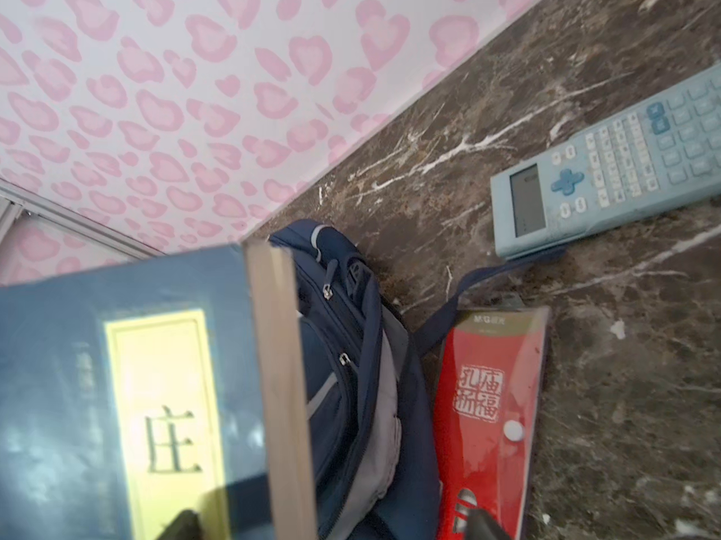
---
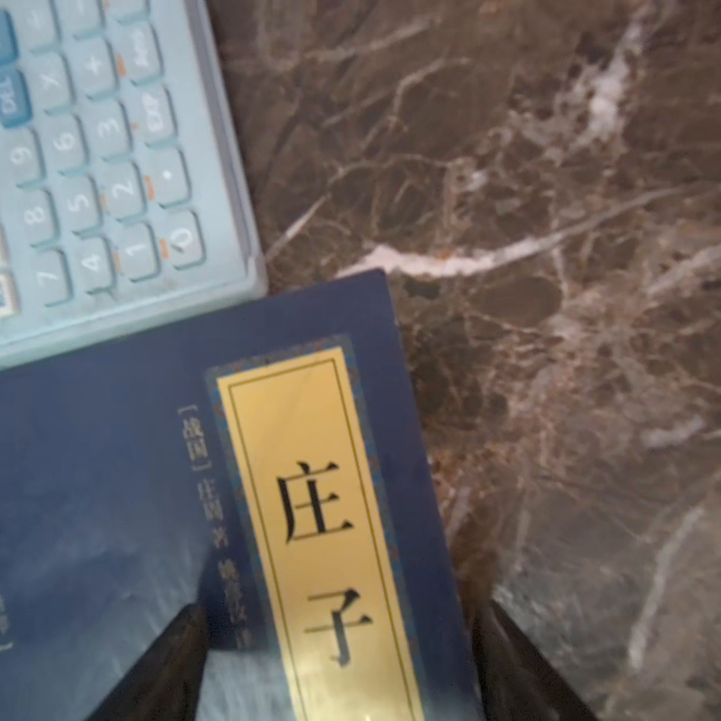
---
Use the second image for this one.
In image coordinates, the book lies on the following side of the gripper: left.
